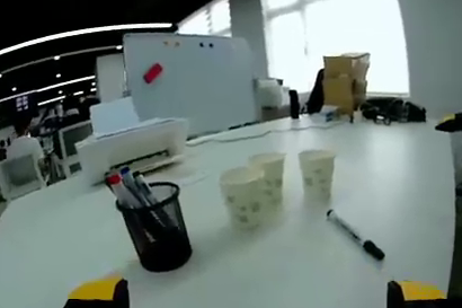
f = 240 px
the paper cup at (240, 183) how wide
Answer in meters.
0.058
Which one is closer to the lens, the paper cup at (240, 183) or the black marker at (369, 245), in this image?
black marker
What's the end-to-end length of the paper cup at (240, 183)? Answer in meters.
0.097
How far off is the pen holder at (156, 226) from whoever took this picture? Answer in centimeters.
26.4
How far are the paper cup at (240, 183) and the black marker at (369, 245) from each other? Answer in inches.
7.7
